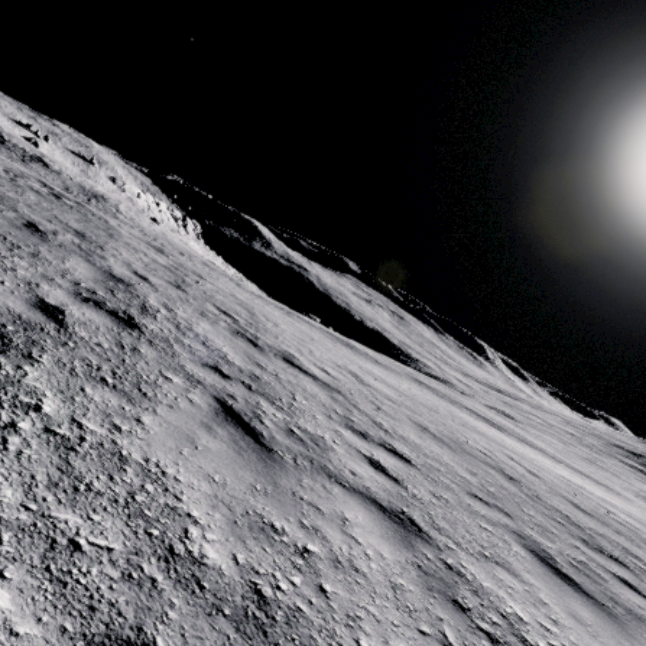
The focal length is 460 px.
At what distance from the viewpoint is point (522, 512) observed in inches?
288

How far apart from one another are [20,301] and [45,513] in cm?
310

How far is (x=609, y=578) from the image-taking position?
639cm

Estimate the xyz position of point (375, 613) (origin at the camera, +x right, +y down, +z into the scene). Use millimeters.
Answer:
(323, 1824, 2990)

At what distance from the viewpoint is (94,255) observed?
837cm

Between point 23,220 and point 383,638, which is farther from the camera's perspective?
point 23,220

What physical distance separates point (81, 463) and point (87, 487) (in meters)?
0.23

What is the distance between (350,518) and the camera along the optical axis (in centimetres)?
402

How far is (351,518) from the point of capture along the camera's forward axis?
13.2 ft

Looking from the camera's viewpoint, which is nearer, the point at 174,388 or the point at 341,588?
the point at 341,588

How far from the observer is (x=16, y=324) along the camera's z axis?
4.09 m

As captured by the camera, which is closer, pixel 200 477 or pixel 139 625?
pixel 139 625

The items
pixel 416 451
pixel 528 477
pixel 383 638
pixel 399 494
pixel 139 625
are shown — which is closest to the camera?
pixel 139 625

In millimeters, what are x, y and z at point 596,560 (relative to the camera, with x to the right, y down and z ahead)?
(3944, 3426, 6946)

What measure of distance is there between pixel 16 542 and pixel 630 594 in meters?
7.22

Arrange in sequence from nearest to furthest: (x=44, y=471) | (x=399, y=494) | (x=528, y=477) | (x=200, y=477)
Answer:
(x=44, y=471), (x=200, y=477), (x=399, y=494), (x=528, y=477)

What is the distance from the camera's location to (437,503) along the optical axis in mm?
5588

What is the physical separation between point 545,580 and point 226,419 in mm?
3817

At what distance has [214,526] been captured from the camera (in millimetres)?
2937

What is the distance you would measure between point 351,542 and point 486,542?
7.70ft

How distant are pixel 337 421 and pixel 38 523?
4694 mm

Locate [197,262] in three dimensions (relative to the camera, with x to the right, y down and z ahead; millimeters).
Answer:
(-14892, -7154, 53965)

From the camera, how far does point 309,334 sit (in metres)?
16.3
